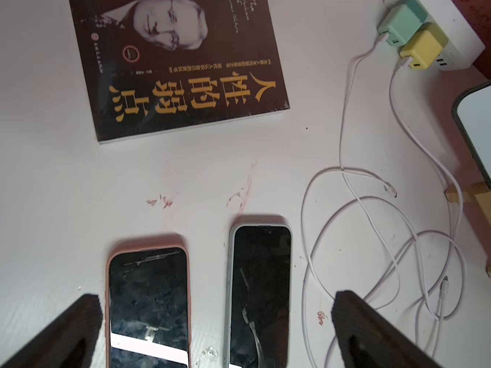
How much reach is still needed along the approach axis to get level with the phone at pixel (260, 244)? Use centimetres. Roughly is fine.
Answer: Approx. 14cm.
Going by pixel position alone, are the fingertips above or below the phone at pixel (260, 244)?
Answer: Below.
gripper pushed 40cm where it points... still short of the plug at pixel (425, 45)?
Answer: No.
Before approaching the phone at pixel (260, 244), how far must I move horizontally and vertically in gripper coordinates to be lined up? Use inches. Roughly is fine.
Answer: Right: 2in; down: 4in.
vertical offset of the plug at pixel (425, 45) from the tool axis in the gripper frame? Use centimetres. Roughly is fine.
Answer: Up: 7cm.
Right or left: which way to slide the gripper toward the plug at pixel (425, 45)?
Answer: Right.
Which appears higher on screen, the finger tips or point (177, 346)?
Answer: The finger tips.
